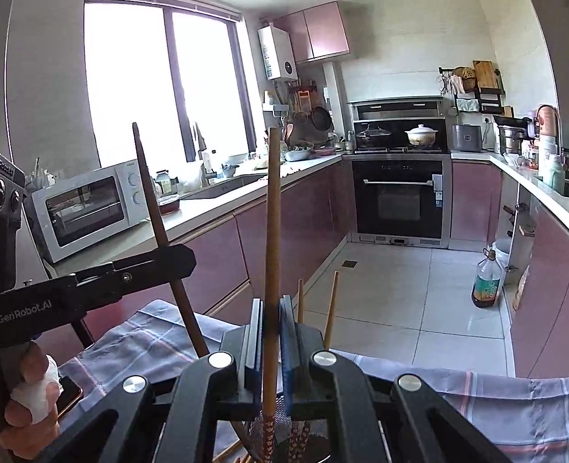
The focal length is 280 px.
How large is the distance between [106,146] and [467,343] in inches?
84.16

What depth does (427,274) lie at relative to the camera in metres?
1.75

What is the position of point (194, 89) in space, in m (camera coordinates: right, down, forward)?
(-0.627, -1.029, 1.717)

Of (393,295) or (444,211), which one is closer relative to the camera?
(393,295)

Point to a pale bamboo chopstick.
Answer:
(273,243)

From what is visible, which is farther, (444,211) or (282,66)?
(282,66)

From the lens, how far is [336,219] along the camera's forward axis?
2148mm

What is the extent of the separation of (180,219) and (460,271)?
1839 millimetres

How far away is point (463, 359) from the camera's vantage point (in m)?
1.02

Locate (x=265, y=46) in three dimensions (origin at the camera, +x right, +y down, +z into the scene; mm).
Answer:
(-145, -1656, 2054)

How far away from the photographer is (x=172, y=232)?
33.88 inches

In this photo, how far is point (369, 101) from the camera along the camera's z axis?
2.30 m

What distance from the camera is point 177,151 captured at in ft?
5.41

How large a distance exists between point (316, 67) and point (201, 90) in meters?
1.29

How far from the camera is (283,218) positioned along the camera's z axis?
1477mm

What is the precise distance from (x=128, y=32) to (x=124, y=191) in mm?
1177

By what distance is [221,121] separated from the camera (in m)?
1.99

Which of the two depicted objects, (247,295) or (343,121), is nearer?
(247,295)
